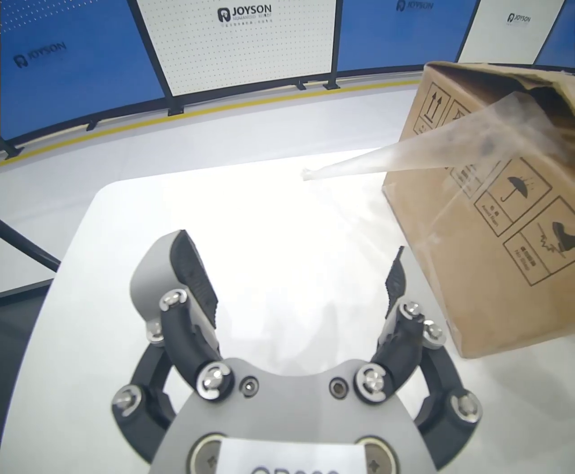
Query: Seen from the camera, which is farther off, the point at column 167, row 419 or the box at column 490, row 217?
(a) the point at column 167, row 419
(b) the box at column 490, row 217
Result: b
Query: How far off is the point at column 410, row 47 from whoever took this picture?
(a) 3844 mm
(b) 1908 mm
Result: b
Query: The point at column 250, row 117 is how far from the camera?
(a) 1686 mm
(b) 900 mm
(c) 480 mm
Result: a
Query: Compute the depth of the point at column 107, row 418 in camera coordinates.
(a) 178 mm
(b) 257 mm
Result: a
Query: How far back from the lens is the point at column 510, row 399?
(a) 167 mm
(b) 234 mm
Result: a
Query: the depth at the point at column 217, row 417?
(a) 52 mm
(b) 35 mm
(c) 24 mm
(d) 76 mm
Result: a
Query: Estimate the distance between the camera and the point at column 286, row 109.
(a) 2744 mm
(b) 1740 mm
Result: b
